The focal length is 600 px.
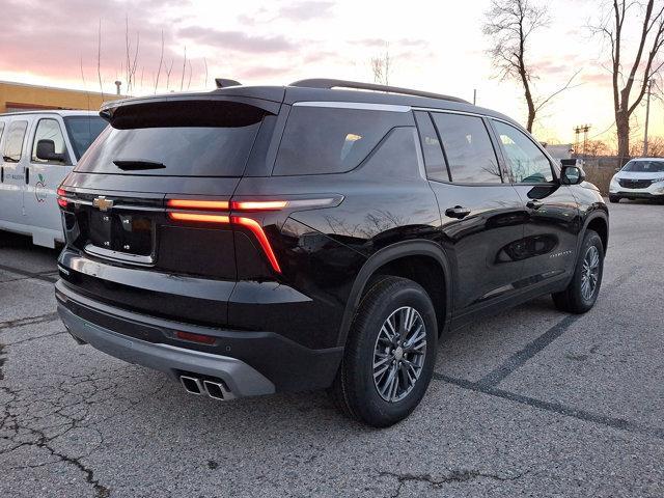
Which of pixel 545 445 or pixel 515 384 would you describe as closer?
pixel 545 445

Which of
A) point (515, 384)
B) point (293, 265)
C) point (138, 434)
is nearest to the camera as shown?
point (293, 265)

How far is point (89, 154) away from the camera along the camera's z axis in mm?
3488

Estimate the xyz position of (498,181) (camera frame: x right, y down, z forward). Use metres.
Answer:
(1.17, -0.48, 4.21)

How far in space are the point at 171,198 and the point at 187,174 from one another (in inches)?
5.6

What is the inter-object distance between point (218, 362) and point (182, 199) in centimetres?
74

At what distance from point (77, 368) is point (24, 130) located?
4.96 metres

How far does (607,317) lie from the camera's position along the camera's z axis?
5.56 meters

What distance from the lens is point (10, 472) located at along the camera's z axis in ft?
9.25

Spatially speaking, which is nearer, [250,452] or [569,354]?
[250,452]

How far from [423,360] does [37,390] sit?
2402mm

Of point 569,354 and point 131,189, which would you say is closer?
point 131,189

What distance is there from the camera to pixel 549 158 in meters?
5.02

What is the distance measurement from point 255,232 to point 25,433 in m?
1.79

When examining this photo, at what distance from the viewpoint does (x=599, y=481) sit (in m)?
2.77

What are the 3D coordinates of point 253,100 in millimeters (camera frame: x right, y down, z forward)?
(-366, -695, 2803)

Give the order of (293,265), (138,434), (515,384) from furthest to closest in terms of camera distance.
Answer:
(515,384), (138,434), (293,265)

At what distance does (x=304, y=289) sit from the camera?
2713mm

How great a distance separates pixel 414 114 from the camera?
3613mm

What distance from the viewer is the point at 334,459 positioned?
2.98 meters

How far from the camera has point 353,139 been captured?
3152mm

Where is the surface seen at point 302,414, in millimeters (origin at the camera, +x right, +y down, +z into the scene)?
(-171, 957, 3471)

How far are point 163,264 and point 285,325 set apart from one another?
0.66 metres
